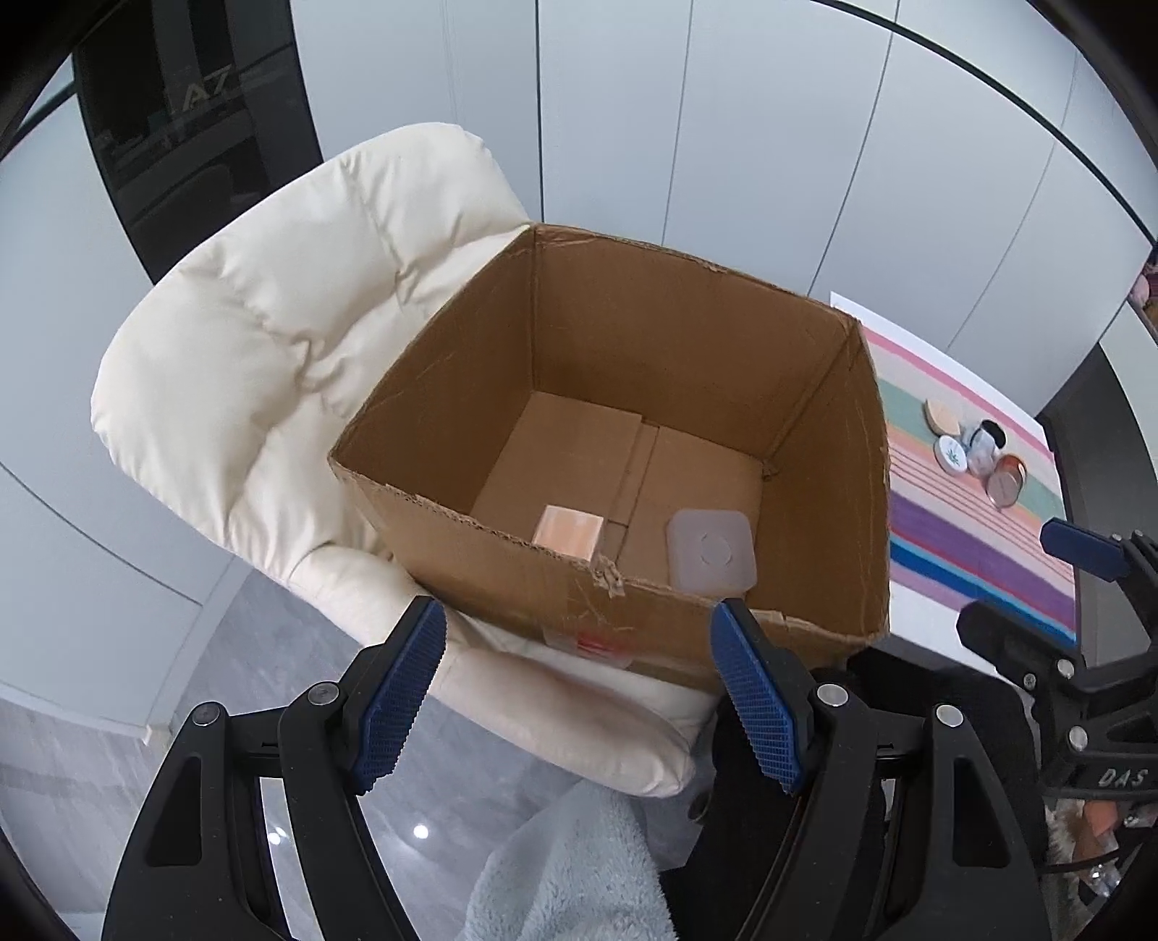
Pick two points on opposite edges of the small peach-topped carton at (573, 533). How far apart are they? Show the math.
Physical size ≈ 5.2 cm
Edge pixels: (538, 522), (598, 541)
Apparent size = sqrt((598 - 538)^2 + (541 - 522)^2) = 63 px
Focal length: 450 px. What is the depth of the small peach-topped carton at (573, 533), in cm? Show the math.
Distance from the camera = focal length * physical size / apparent size = 450 * 5.2 / 63 = 37.1 cm
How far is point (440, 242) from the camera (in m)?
0.421
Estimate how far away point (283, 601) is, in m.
0.795
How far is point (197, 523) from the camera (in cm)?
24.4
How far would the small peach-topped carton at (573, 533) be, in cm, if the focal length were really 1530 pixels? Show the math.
Distance from the camera = focal length * physical size / apparent size = 1530 * 5.2 / 63 = 126.3 cm
